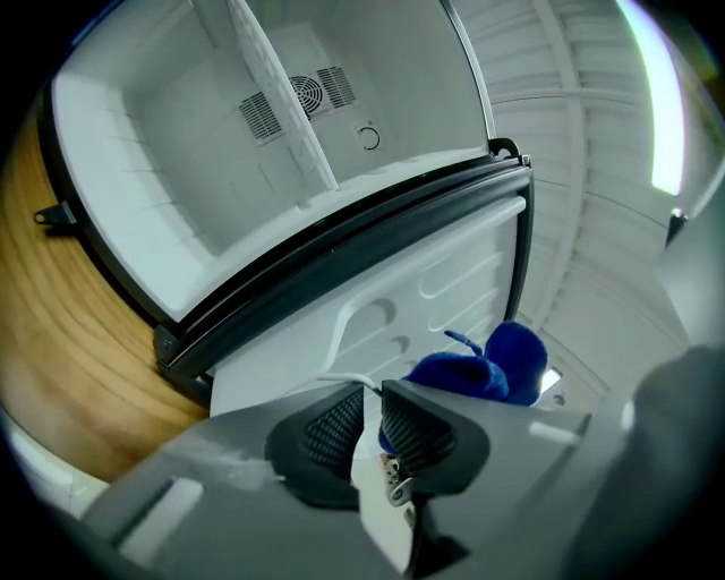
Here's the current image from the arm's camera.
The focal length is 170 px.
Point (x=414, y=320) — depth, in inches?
7.2 inches
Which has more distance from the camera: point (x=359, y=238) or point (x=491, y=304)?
point (x=491, y=304)
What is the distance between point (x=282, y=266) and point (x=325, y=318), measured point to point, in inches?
1.9 inches
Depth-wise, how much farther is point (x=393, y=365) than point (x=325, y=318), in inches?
3.9 inches
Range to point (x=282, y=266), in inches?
4.4 inches
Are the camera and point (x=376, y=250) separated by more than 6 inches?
no
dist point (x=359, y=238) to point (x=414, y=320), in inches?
4.4 inches
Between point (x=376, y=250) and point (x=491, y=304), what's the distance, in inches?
8.8 inches
